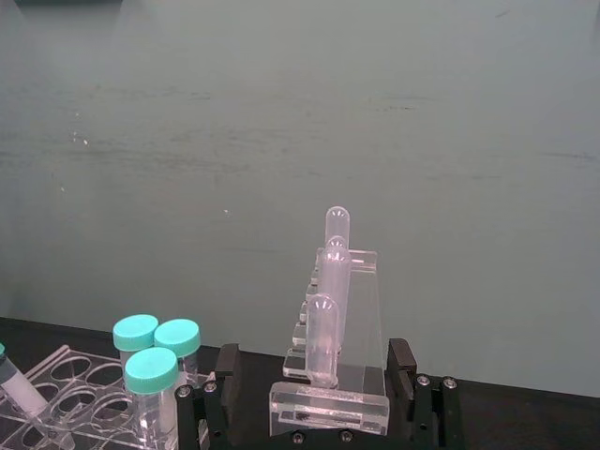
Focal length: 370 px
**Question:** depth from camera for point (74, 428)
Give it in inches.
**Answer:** 11.9 in

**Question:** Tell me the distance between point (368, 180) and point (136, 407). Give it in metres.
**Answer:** 0.570 m

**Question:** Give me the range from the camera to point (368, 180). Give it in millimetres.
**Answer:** 719 mm

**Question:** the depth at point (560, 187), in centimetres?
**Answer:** 65.5 cm

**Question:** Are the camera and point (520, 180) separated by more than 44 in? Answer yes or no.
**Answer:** No

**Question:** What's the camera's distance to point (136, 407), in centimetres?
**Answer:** 25.3 cm

